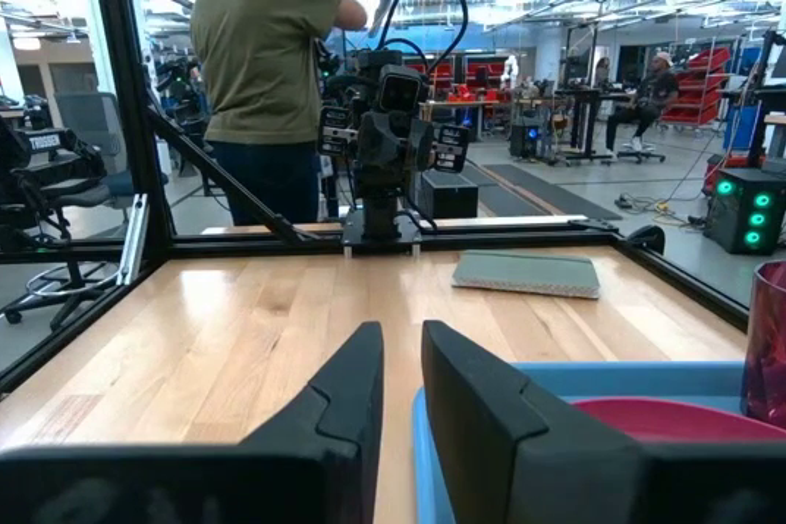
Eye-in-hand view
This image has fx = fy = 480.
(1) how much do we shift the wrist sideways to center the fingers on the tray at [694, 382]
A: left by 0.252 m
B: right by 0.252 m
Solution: B: right by 0.252 m
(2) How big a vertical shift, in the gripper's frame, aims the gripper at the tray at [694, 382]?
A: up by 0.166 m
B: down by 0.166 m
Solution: B: down by 0.166 m
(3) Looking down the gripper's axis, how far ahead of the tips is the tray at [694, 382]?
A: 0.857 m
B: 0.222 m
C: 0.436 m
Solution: B: 0.222 m
